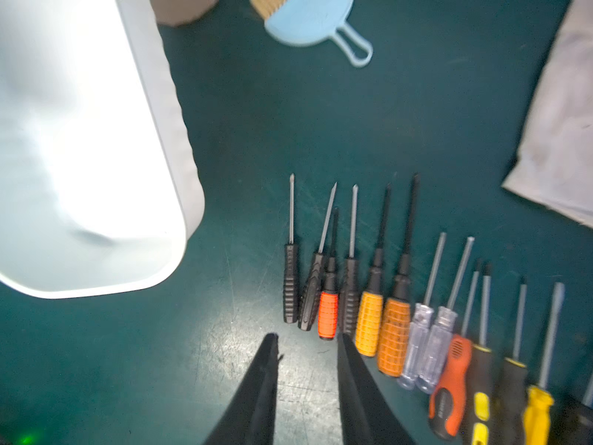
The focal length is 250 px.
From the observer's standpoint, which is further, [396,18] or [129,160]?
[396,18]

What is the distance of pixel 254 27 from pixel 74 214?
274mm

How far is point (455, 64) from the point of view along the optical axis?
0.876 feet

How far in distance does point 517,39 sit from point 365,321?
0.325 m

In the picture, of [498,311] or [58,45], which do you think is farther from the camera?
[498,311]

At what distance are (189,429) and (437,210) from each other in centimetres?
34.2

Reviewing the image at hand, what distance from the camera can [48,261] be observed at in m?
0.207

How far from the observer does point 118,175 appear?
0.225 metres

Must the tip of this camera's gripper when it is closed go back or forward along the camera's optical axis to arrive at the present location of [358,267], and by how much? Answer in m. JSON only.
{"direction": "forward", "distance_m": 0.167}

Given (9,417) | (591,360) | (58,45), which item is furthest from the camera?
(9,417)

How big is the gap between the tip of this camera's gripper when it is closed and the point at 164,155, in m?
0.128

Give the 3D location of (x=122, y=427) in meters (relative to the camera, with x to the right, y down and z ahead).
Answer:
(-0.193, 0.211, 0.285)

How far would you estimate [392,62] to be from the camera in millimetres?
276

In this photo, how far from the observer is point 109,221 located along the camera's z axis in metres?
0.238

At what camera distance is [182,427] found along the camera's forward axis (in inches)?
10.88

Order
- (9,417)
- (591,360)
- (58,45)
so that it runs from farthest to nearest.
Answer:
(9,417) > (591,360) > (58,45)

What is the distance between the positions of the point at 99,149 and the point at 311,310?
0.240 m

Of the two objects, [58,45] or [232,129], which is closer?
[58,45]

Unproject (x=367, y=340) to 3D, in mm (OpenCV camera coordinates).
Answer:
(69, 105, 241)

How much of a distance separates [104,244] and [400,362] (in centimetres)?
29.4

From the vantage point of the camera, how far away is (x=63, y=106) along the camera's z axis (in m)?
0.209

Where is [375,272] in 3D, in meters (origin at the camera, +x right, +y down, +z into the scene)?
(0.079, 0.046, 0.251)

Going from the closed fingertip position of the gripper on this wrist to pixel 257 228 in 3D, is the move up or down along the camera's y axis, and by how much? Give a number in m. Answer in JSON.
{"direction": "up", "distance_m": 0.043}

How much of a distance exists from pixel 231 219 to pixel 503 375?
30.2cm

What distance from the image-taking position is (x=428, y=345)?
239mm

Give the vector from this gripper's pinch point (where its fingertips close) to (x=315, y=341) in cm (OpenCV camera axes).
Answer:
(1.4, 6.8, 16.9)

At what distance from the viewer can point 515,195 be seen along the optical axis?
0.817 ft
